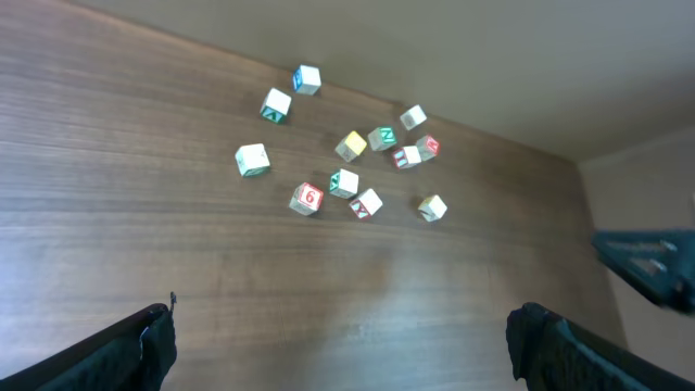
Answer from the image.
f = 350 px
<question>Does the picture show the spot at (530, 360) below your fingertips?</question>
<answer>Yes.</answer>
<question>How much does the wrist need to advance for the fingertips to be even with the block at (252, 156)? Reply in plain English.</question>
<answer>34.1 cm ahead.</answer>
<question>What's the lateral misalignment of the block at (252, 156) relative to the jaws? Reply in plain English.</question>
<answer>That's 11.8 cm to the left.</answer>
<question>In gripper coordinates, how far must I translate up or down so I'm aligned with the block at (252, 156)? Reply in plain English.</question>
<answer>Move 7.5 cm down.</answer>
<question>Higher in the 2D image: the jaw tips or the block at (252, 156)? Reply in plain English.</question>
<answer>The block at (252, 156) is higher in the 2D image.</answer>
